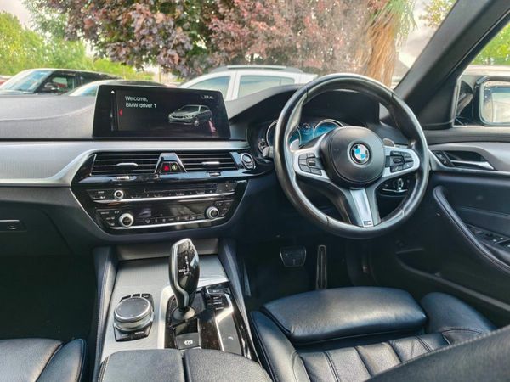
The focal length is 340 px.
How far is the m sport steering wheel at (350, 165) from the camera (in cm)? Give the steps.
Edges: (352, 74), (352, 238)
Actual size ≈ 37.6 cm
Apparent size = 238 - 74 = 164 px
Distance from the camera = focal length * actual size / apparent size = 340 * 37.6 / 164 = 78.0 cm
